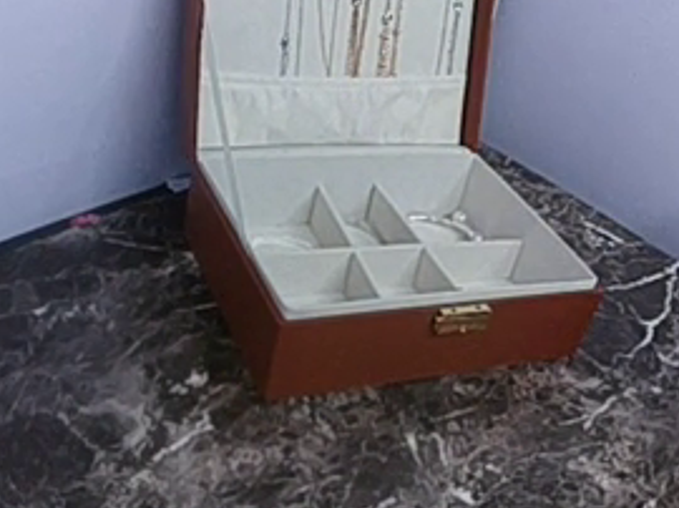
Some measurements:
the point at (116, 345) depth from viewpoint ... 0.496 metres
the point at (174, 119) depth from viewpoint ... 0.654 metres
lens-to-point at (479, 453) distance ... 0.485 metres
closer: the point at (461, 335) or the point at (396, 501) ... the point at (396, 501)
